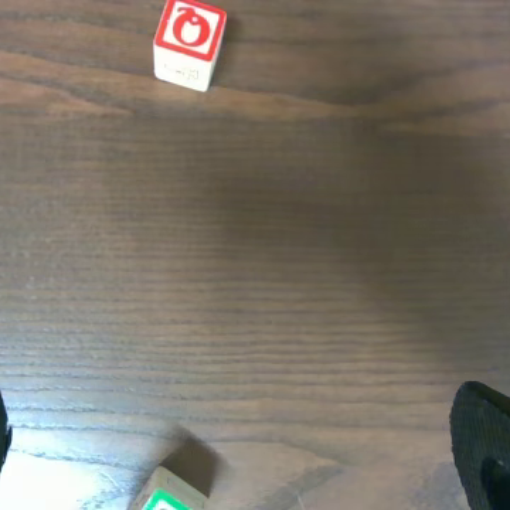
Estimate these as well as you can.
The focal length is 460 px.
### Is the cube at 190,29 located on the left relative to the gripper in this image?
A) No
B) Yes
B

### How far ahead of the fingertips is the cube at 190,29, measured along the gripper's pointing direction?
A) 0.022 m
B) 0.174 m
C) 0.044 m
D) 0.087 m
B

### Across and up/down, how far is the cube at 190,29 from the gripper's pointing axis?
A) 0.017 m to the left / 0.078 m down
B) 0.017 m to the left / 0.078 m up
B

